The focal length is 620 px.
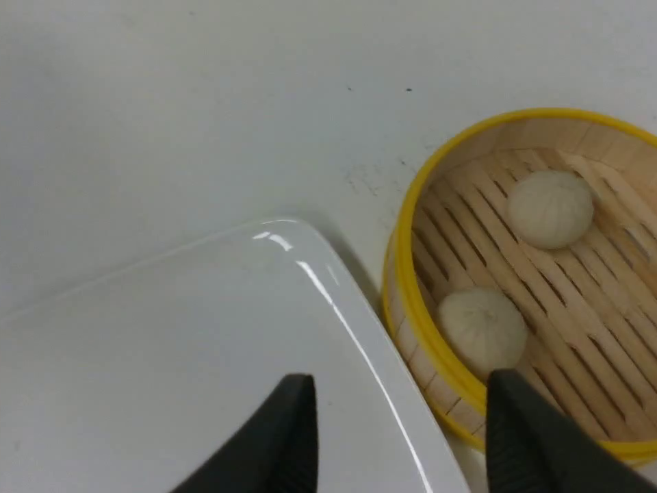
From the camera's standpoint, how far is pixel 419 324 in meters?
0.327

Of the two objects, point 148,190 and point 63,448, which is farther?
point 148,190

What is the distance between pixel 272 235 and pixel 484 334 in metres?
0.153

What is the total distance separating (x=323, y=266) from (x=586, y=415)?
177 millimetres

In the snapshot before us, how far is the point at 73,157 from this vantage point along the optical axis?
448mm

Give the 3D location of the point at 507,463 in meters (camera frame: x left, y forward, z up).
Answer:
(-0.029, 0.100, -0.036)

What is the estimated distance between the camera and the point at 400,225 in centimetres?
35.5

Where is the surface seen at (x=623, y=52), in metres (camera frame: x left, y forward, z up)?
(-0.257, 0.530, 0.170)

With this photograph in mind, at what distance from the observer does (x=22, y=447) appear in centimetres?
34.3

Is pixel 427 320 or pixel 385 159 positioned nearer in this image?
pixel 427 320

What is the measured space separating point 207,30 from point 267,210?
0.182 m

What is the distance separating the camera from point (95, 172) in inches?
17.43

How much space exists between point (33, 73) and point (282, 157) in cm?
19.9

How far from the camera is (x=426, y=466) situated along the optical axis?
33.5cm

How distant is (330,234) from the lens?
0.425 meters

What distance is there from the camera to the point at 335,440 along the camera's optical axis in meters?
0.349

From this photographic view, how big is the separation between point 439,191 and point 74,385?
0.811 feet

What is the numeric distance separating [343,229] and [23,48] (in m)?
0.289

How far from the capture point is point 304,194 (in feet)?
1.447

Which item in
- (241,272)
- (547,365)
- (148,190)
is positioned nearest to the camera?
(547,365)

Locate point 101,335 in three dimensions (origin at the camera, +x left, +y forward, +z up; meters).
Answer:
(0.133, 0.377, -0.053)

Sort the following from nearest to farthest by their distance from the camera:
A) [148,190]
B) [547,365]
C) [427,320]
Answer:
[427,320], [547,365], [148,190]

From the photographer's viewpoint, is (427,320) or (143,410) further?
(143,410)
